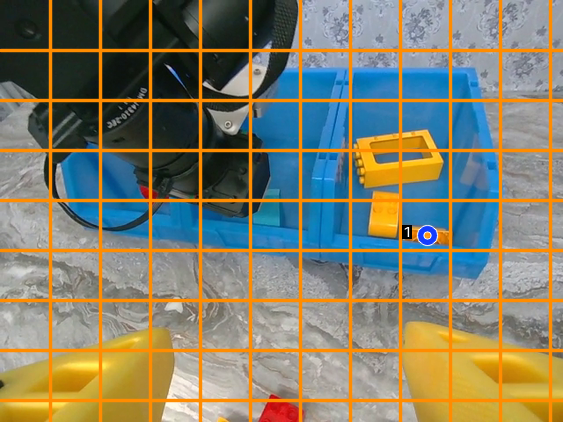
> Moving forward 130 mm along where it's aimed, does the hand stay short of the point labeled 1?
yes
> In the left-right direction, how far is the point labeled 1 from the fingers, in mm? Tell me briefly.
It's 153 mm to the right.
